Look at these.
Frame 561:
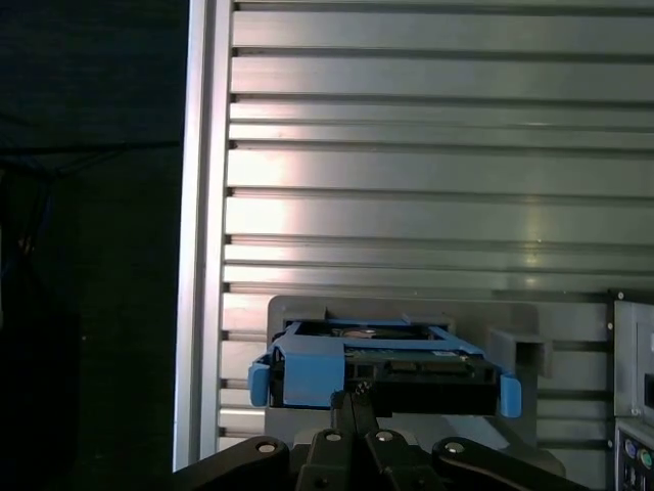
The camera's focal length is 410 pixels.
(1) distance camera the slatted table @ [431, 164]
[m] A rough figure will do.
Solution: Approx. 0.33 meters.
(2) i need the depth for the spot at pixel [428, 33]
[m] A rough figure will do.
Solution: Approx. 0.33 meters.
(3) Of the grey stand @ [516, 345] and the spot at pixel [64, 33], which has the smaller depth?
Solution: The grey stand @ [516, 345].
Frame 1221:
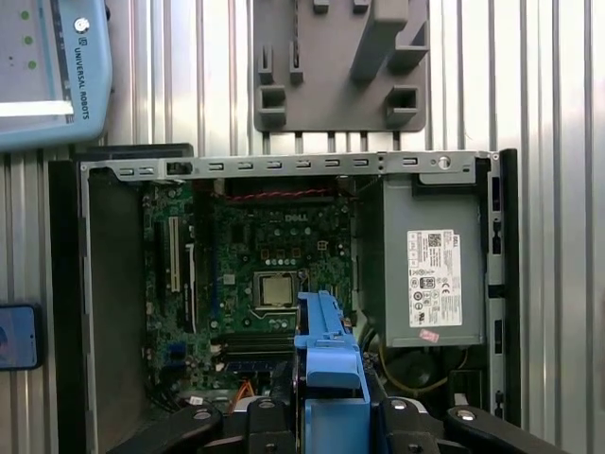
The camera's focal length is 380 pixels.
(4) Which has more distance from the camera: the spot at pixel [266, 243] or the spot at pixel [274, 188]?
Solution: The spot at pixel [266, 243].
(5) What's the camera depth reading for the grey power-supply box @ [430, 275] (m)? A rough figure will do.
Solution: Approx. 0.30 meters.
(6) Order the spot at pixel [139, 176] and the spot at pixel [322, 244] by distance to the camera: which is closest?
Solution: The spot at pixel [139, 176].
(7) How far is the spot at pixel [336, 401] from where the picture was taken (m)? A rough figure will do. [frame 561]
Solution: Approx. 0.15 meters.
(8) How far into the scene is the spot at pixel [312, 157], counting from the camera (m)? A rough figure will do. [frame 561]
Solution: Approx. 0.34 meters.
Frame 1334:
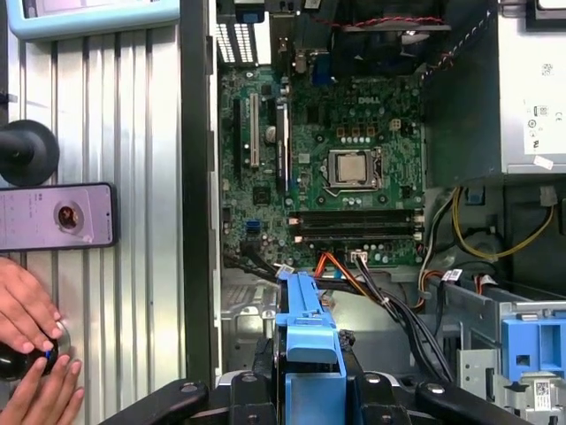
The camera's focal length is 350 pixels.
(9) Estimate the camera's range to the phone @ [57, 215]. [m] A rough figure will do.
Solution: Approx. 0.42 meters.
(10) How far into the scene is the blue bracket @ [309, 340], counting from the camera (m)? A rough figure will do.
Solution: Approx. 0.12 meters.
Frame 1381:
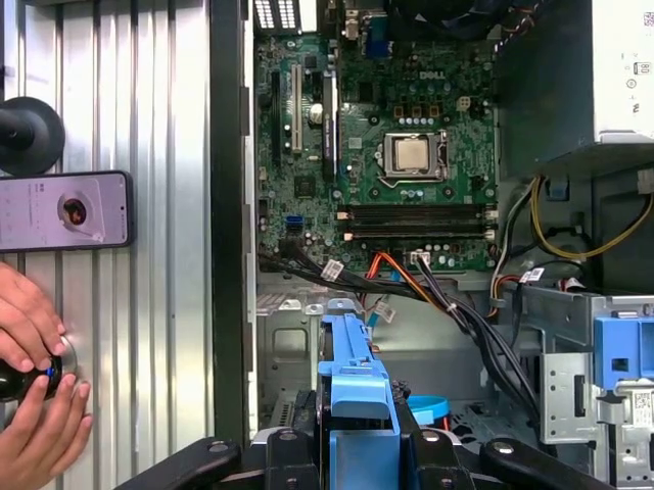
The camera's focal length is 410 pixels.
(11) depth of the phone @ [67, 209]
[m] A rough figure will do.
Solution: Approx. 0.41 meters.
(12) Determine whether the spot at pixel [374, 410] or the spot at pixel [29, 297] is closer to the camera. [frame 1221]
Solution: The spot at pixel [374, 410].
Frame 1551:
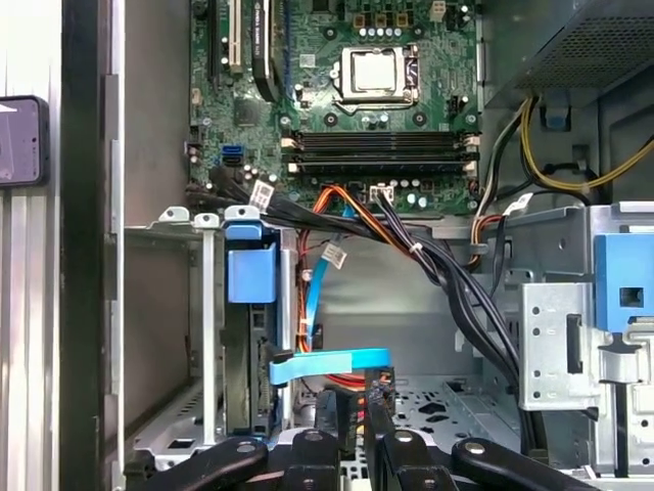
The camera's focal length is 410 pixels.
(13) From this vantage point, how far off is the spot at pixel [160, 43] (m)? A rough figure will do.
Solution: Approx. 0.29 meters.
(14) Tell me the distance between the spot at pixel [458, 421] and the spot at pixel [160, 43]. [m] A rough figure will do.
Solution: Approx. 0.34 meters.
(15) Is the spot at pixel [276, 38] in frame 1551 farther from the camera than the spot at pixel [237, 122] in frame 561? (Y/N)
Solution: N.
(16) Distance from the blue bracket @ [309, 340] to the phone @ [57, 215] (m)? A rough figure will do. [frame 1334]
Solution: Approx. 0.42 meters.
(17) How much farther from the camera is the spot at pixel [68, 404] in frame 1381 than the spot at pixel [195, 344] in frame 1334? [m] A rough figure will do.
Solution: 0.14 meters.
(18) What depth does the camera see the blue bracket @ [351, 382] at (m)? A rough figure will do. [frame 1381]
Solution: Approx. 0.13 meters.
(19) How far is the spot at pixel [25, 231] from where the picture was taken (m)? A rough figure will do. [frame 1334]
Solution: Approx. 0.43 meters.
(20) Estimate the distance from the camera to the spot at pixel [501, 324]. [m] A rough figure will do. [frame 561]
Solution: Approx. 0.32 meters.
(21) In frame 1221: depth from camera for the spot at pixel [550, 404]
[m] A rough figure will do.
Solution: Approx. 0.46 meters.
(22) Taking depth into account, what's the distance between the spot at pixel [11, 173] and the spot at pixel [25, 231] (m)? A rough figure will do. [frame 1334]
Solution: Approx. 0.07 meters.
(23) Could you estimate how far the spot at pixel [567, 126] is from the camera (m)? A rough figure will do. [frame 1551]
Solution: Approx. 0.35 meters.
